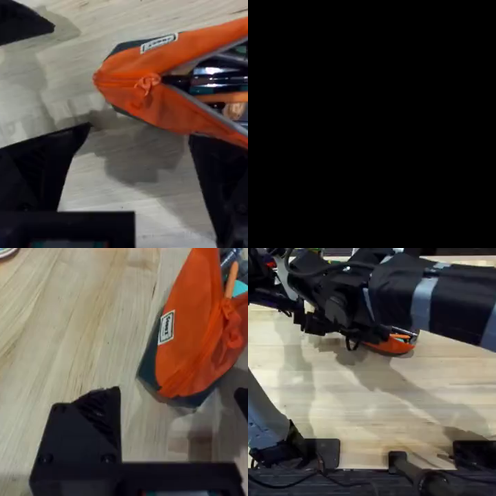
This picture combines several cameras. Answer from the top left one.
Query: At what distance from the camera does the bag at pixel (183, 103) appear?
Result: 19 cm
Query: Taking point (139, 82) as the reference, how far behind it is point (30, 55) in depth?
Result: 13 cm
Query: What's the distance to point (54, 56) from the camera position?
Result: 31 cm
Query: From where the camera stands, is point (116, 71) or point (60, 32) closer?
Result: Point (116, 71)
